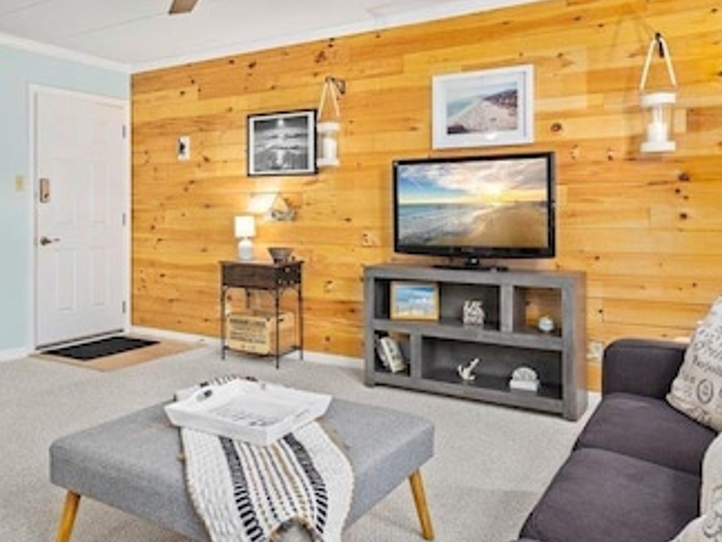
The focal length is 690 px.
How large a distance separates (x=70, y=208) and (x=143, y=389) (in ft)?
6.33

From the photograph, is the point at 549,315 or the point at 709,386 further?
the point at 549,315

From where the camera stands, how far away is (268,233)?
5193 millimetres

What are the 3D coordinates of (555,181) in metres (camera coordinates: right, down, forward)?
(1.09, -0.52, 4.12)

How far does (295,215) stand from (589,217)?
2.01 m

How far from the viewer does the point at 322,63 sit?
15.9 feet

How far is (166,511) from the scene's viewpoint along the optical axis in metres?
1.75

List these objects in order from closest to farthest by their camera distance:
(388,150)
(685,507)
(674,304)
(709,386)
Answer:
(685,507)
(709,386)
(674,304)
(388,150)

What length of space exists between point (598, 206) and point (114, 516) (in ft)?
9.95

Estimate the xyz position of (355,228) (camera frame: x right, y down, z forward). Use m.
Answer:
(-0.06, -0.30, 4.83)

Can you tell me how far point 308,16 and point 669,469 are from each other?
3.53m

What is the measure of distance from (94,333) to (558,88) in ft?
12.9

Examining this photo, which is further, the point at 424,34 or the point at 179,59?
the point at 179,59

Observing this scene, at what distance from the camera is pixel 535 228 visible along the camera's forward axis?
4066 millimetres

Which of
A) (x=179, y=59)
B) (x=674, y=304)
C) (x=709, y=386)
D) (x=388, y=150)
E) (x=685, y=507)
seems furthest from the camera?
(x=179, y=59)

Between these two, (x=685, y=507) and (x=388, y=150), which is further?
(x=388, y=150)

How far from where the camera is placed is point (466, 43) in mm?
4339

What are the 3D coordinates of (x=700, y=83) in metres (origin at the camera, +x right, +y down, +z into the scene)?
(1.73, -0.98, 3.80)

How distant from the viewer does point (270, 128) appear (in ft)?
16.6

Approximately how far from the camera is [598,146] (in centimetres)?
406

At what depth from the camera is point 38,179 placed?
195 inches

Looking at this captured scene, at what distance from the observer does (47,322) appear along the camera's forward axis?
5083 mm

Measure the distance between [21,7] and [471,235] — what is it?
3128mm
